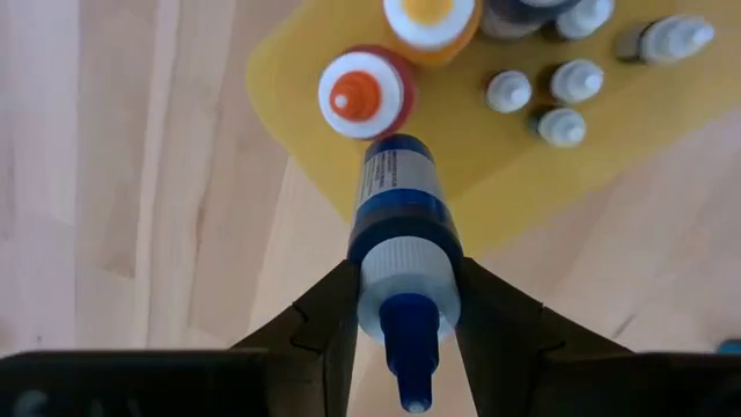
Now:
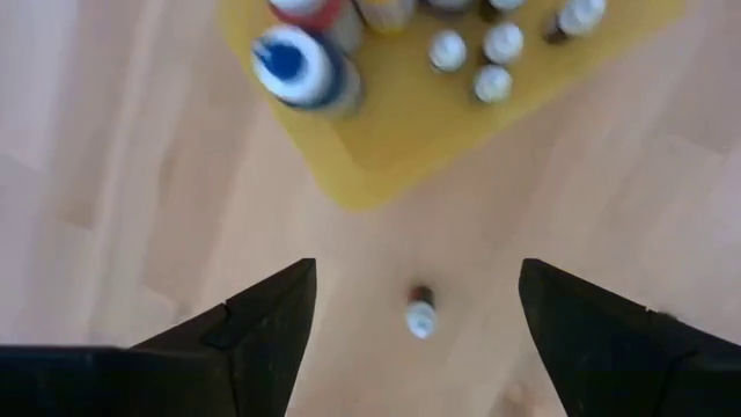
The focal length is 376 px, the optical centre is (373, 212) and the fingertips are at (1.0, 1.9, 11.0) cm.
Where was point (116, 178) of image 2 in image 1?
[149, 229]
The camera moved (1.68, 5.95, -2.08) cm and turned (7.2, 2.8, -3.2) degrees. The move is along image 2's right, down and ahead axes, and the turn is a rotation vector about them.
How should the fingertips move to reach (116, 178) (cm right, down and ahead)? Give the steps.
Same point in image 1: (149, 229)
Lens distortion: small
Corrected for the turn = (149, 229) rotated by (-7.2, -2.8, 3.2) degrees = (118, 264)
Disparity in y = 264 - 178 = 86 px
Pixels from centre = 264 - 212 = 52 px
Depth = (focal length * move down - pixels from centre * move ahead) / disparity = (376 * 5.95 - 52 * (-2.08)) / 86 = (2237.2 - (-108.16)) / 86 = 2345.36 / 86 = 27.3 cm
Right of the camera: about -18.9 cm
Down from the camera: about -2.4 cm
From the fingertips = (right, down, depth) - fingertips = (-18.9, -2.4, 27.3) - (1.0, 1.9, 11.0) = (-19.9, -4.3, 16.3) cm
Between the fingers? no
